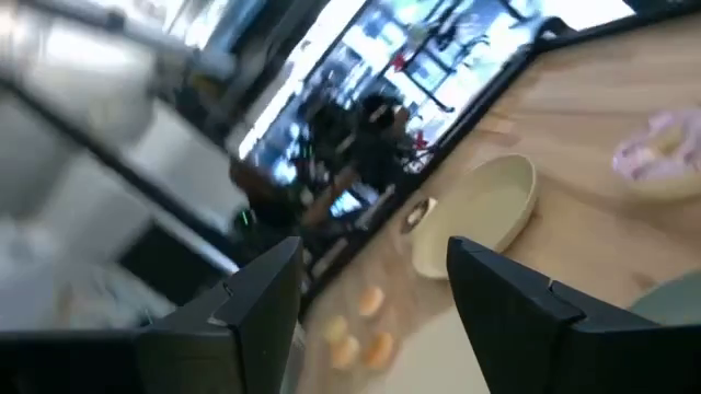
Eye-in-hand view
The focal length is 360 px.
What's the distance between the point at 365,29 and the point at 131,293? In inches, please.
approx. 146.8 in
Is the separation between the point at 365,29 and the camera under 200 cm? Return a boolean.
false
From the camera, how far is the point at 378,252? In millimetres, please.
approx. 701 mm
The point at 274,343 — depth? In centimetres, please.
approx. 7.7 cm
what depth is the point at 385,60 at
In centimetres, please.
approx. 431.1 cm
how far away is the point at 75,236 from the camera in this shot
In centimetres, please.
approx. 357.9 cm
